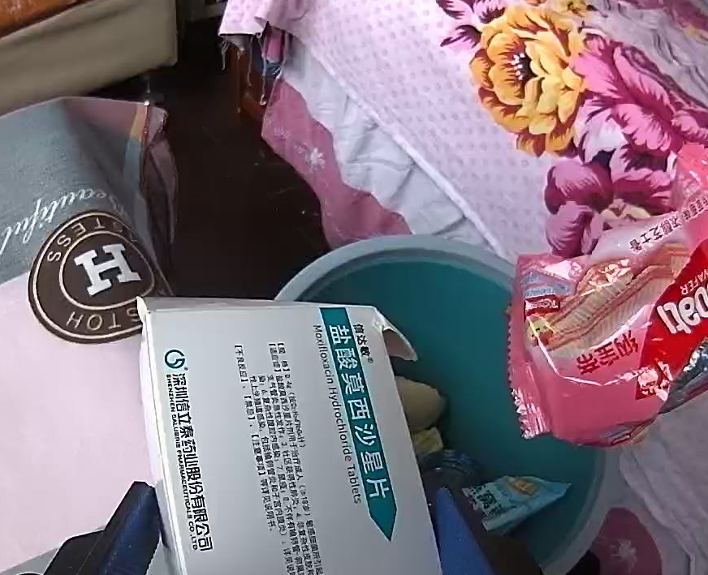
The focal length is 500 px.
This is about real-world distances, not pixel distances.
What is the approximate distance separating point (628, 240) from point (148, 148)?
346mm

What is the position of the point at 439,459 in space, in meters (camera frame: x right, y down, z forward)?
(0.075, 0.143, 0.401)

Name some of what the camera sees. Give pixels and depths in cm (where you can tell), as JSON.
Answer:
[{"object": "pink wafer wrapper", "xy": [648, 336], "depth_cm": 13.7}, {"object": "teal trash bin", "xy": [534, 466]}, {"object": "floral pink sheet", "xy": [672, 85], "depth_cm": 32.0}]

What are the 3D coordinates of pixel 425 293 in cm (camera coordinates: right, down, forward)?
(5.2, 0.4, 36.1)

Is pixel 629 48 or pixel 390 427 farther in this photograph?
pixel 629 48

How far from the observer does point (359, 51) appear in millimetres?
453

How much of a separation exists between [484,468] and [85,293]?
355 mm

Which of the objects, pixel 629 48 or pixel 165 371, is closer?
pixel 165 371

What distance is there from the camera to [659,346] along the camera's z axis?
135mm

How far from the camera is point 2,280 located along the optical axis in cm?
20.2

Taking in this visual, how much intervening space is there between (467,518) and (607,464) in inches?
8.73

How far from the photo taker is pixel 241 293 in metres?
0.824

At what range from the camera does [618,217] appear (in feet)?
1.085

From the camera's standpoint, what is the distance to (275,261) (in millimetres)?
871

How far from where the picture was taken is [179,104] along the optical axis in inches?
43.40

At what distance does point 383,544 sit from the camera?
0.102 meters

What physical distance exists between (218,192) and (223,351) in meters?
0.895

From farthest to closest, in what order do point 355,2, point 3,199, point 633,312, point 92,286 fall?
point 355,2, point 3,199, point 92,286, point 633,312
